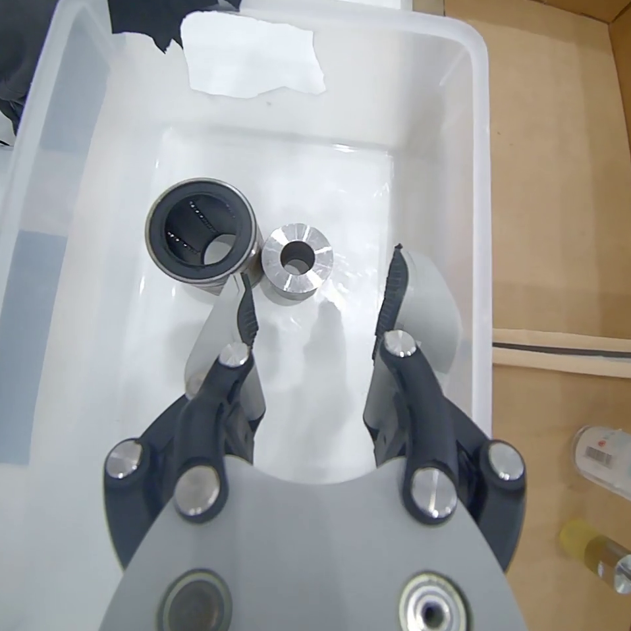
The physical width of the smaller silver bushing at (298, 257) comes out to 3.9 centimeters.
